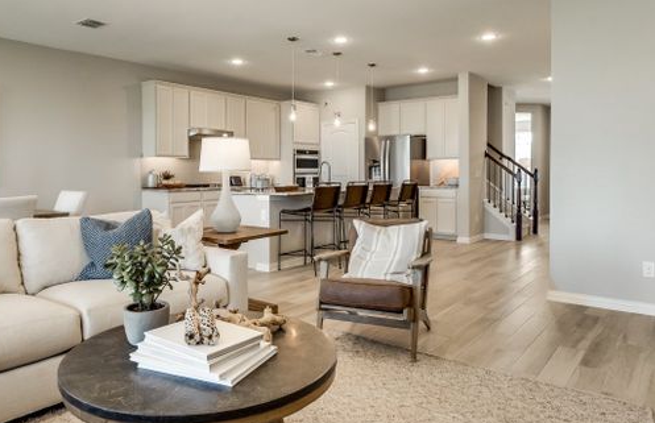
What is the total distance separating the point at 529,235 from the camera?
8.93 m

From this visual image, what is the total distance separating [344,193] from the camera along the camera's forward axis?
6.43m

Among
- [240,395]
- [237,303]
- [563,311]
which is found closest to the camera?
[240,395]

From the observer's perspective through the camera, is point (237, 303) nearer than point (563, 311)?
Yes

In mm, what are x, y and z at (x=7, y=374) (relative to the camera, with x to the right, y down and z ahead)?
(-1400, 700, 2213)

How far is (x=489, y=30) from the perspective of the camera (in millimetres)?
5420

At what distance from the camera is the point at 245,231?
4.51 meters

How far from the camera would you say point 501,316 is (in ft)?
13.3

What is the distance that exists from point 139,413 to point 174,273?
1.64m

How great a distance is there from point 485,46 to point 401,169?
2954 mm

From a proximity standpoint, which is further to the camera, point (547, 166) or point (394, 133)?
point (547, 166)

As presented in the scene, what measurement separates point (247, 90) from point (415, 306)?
6.57 meters

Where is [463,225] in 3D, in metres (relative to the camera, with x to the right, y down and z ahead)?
(2.06, 0.18, 7.96)

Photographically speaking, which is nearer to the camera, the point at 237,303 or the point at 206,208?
the point at 237,303

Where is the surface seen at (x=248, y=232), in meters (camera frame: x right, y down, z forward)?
(-0.70, 0.16, 4.39)

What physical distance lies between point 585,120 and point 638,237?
0.99 metres

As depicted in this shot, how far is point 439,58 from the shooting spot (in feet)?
22.3

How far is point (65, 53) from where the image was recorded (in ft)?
19.7

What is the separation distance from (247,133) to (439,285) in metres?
4.43

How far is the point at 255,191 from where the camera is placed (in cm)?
611

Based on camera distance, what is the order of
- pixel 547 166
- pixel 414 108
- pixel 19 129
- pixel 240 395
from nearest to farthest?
pixel 240 395 < pixel 19 129 < pixel 414 108 < pixel 547 166

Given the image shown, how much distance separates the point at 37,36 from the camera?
533cm

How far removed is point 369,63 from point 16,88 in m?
4.55
